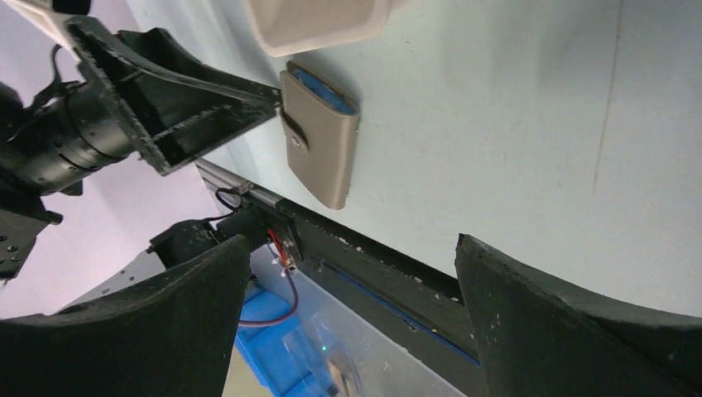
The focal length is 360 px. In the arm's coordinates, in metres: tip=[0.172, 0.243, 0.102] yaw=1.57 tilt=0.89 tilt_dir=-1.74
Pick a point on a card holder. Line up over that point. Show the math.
Card holder: at (320, 127)
Spot straight below the gripper: (478, 160)
Error right in the picture ≈ -0.114 m
Error up in the picture ≈ -0.025 m (as if seen from straight overhead; perspective puts the point's pixel above the landing spot)
Picture right, in the arm's axes = (cos(yaw), sin(yaw)) = (cos(1.57), sin(1.57)) = (0.001, 1.000)
Picture up, in the arm's axes = (-sin(yaw), cos(yaw)) = (-1.000, 0.001)
Move = error right × picture right + error up × picture up = -0.114 × (0.001, 1.000) + (-0.025) × (-1.000, 0.001) = (0.025, -0.114) m
New position = tip + move = (0.172, 0.243) + (0.025, -0.114) = (0.197, 0.129) m
Length of the move = √(0.025² + (-0.114)²) = 0.117 m
Lined up before moving (within 0.02 m)? 0.117 ≥ 0.02, so no
